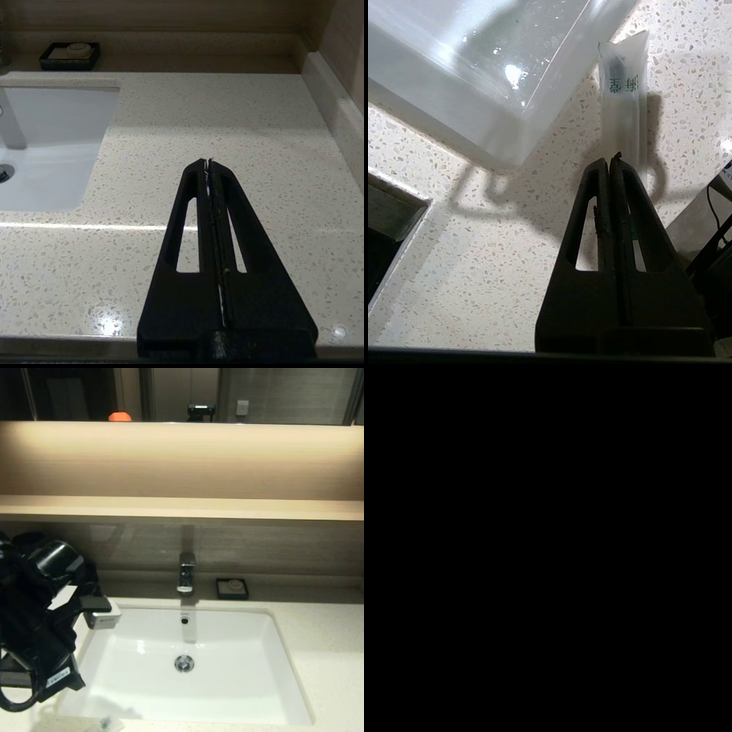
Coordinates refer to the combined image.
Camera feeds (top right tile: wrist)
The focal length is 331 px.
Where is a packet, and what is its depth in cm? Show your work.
Pixel: (622, 106)
Edges: (601, 107), (647, 107)
Size in pixels = 647 - 601 = 46 px
Real size ≈ 3.2 cm
Distance = focal length · real size / size in pixels = 331 · 3.2 / 46 = 23.0 cm
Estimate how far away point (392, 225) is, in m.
0.228
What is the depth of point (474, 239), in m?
0.286
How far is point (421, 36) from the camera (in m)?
0.217
